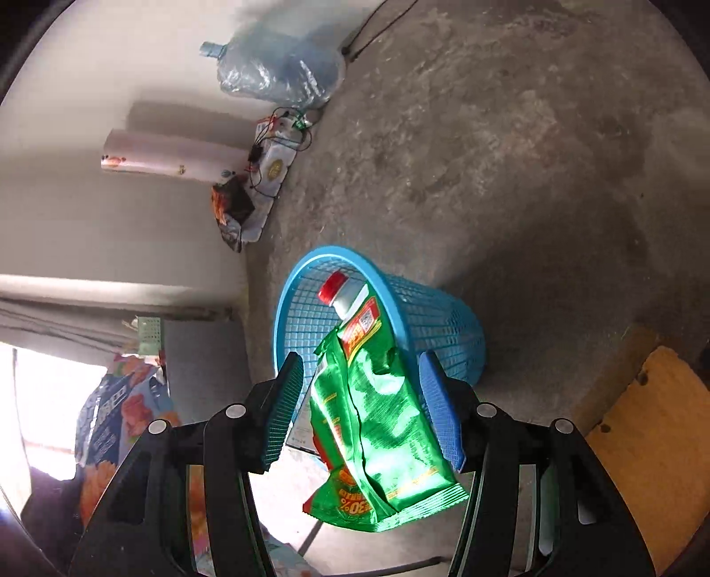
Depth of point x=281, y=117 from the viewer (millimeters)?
820 mm
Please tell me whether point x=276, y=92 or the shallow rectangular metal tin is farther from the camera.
No shallow rectangular metal tin in view, so I can't say.
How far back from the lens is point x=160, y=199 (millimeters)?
1043 mm
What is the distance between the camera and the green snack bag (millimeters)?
160 mm
